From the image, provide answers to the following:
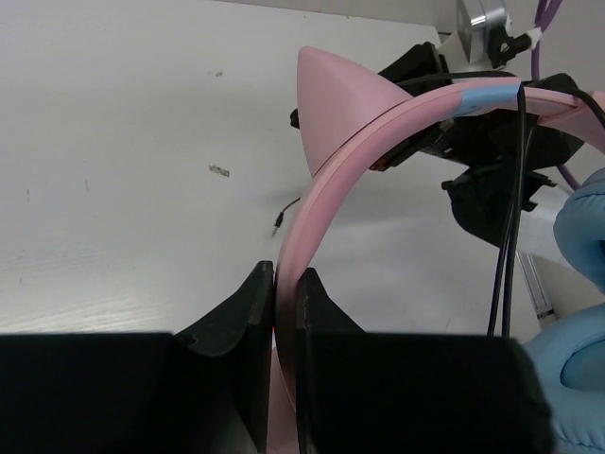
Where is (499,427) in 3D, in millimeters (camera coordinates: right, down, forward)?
(16, 16, 29)

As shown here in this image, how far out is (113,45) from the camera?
1.770 feet

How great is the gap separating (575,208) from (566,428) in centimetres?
9.0

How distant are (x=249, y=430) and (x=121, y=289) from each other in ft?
1.468

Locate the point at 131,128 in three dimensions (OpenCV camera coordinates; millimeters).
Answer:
(-239, -143, 518)

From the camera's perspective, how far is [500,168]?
1.143 feet

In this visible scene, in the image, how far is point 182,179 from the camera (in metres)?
0.526

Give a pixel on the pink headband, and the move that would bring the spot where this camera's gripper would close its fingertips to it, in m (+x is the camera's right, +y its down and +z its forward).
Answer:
[326,199], offset (0.014, -0.027, -0.023)

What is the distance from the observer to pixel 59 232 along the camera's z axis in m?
0.450

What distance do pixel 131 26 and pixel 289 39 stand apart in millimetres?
263

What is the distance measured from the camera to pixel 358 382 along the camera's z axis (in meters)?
0.031

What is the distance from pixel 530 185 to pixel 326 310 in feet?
1.139

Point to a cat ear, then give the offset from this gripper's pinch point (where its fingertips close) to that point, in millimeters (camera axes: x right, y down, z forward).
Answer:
(333, 100), offset (17, -65, -12)

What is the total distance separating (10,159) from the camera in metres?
0.451

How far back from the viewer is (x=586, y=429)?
0.432 feet

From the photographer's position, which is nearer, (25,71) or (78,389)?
(78,389)

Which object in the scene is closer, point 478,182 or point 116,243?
point 478,182

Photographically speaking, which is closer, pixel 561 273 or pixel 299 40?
pixel 299 40

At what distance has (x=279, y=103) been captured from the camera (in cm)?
62.2
